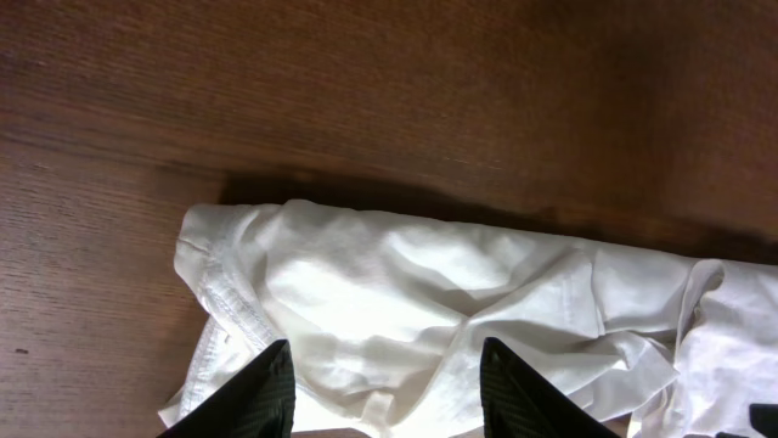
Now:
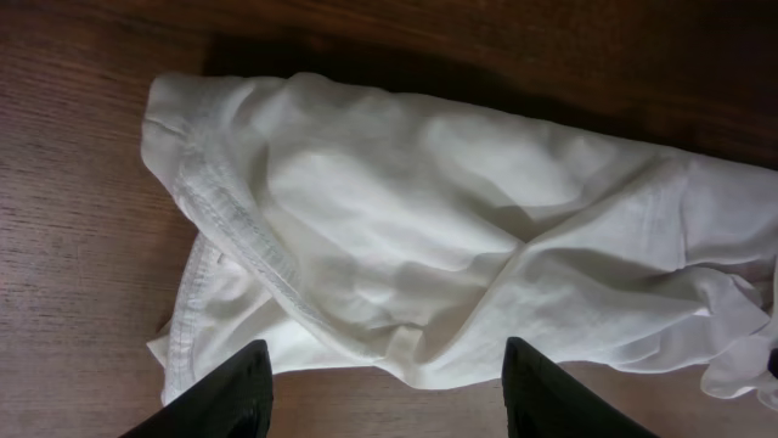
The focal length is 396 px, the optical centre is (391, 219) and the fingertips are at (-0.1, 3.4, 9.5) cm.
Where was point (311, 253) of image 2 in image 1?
[298, 333]
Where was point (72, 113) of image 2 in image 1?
[114, 226]
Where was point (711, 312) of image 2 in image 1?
[628, 366]
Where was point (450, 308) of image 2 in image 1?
[416, 373]
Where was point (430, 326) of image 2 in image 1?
[400, 389]
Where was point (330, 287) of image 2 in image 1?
[313, 359]
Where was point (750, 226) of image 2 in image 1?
[657, 299]
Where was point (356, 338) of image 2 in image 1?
[336, 403]
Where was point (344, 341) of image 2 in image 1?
[326, 405]
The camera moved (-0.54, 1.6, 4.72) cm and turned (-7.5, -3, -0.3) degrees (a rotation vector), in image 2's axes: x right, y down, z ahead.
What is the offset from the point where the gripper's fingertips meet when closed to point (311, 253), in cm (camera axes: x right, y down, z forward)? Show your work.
Same point in image 1: (298, 333)
Lens distortion: small
Corrected for the turn = (298, 333) rotated by (7.5, 3, 0.3) degrees = (321, 277)
Shift in y = 277 - 253 = 24 px
Pixels from centre = 277 - 219 = 58 px
Depth = (focal length * move down - pixels from centre * move ahead) / shift = (396 * 1.6 - 58 * 4.72) / 24 = (633.6 - 273.76) / 24 = 359.84 / 24 = 15.0 cm
Right of the camera = (x - centre x) * depth / focal length = (311 - 391) * 15.0 / 396 = -3.0 cm
Down from the camera = (y - centre y) * depth / focal length = (253 - 219) * 15.0 / 396 = 1.3 cm
From the fingertips = (right, down, depth) - fingertips = (-3.0, 1.3, 15.0) - (-0.1, 3.4, 9.5) = (-2.9, -2.1, 5.5) cm
Between the fingers? no
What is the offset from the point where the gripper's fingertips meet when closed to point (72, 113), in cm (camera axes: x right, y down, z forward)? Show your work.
Same point in image 1: (114, 226)
Lens distortion: small
Corrected for the turn = (114, 226) rotated by (7.5, 3, 0.3) degrees = (142, 173)
Shift in x = 142 - 72 = 70 px
Pixels from centre = 142 - 391 = -249 px
Depth = (focal length * move right - pixels from centre * move ahead) / shift = (396 * (-0.54) - (-249) * 4.72) / 70 = (-213.84 - (-1175.28)) / 70 = 961.44 / 70 = 13.7 cm
Right of the camera ~ -11.2 cm
Down from the camera ~ -3.7 cm
From the fingertips = (right, down, depth) - fingertips = (-11.2, -3.7, 13.7) - (-0.1, 3.4, 9.5) = (-11.1, -7.1, 4.2) cm
Between the fingers? no
